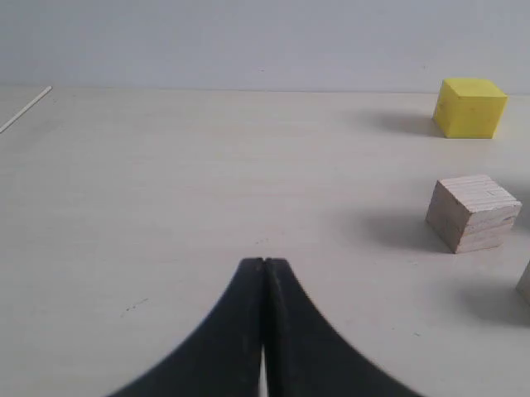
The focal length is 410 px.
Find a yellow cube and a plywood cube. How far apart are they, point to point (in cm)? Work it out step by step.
Yellow cube: at (469, 107), depth ≈ 51.1 cm
Plywood cube: at (472, 213), depth ≈ 34.0 cm
Offset in the image plane ≈ 14.4 cm
Depth offset = 51.1 − 34.0 = 17.1 cm
Distance = √(offset in the image plane² + depth offset²) = √(14.4² + 17.1²) = 22.4 cm
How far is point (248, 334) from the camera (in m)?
0.077
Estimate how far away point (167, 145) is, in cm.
52.3
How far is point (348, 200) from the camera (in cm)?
43.1
